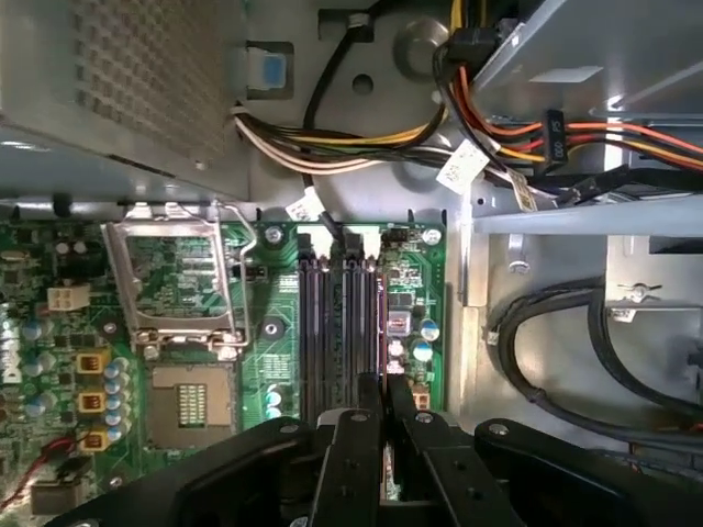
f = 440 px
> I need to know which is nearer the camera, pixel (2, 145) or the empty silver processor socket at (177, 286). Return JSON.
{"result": "pixel (2, 145)"}
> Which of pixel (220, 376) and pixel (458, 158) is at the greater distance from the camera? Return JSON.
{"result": "pixel (220, 376)"}
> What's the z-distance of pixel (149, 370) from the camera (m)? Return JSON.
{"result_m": 0.199}
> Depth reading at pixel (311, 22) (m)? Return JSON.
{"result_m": 0.199}
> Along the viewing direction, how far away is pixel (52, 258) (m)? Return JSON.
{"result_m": 0.195}
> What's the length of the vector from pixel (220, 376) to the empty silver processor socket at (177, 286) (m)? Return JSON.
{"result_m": 0.046}
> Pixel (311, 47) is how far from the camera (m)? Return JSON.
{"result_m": 0.199}
